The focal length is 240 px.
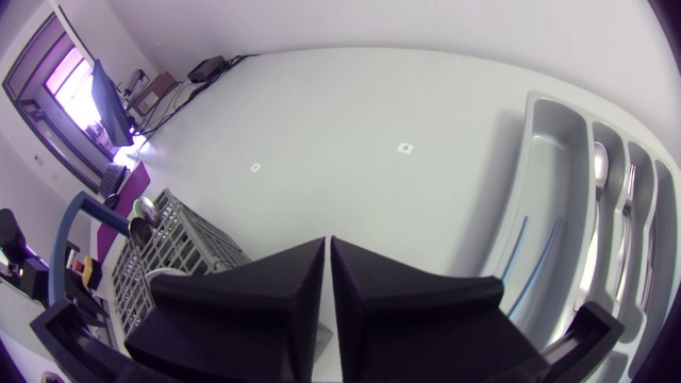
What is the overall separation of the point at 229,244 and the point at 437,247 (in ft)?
0.699

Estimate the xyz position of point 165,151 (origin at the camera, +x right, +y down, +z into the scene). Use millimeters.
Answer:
(-504, -85, 612)

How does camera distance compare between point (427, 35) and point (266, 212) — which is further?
point (427, 35)

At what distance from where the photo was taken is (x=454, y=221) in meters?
0.218

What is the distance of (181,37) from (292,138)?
1175mm

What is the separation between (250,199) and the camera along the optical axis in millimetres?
342

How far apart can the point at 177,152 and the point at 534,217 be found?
0.741 metres

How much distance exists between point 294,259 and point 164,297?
0.040m

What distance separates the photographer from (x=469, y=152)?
25.4 centimetres

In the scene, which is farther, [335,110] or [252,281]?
[335,110]

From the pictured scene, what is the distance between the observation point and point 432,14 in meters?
0.347

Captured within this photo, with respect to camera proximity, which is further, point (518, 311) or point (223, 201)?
point (223, 201)

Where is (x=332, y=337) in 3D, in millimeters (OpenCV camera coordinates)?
(2, 149, 193)

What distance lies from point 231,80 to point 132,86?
2.365ft

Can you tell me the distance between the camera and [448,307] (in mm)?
39

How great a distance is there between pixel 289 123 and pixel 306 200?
173 millimetres

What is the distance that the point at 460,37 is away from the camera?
1.161 ft

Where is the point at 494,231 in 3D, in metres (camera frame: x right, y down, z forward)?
(0.160, 0.051, 0.195)

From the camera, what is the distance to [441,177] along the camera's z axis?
25.2 centimetres

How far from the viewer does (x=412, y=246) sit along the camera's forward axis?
222 millimetres

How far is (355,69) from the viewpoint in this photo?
447 mm

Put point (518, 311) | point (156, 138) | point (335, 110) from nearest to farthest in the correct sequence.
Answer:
point (518, 311) < point (335, 110) < point (156, 138)

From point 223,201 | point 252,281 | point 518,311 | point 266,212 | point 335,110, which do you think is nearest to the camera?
point 252,281
